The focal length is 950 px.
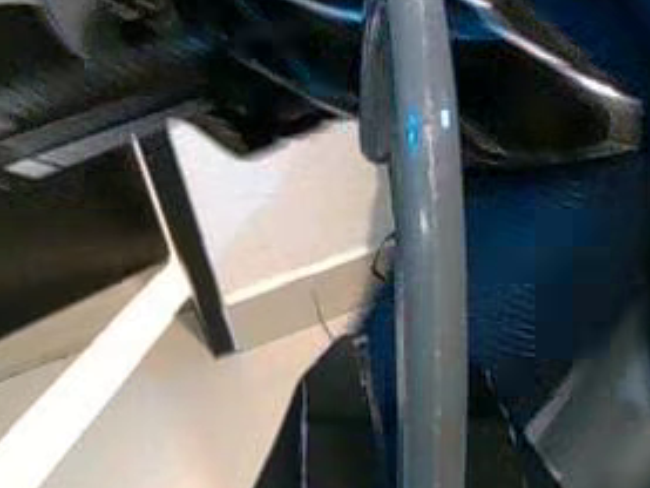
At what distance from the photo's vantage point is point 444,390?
66mm

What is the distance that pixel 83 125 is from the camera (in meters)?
0.17

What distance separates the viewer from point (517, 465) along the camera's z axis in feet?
0.26

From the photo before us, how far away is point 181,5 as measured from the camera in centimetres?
17.0

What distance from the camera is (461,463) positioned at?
6.7 centimetres

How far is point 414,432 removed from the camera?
0.07 m
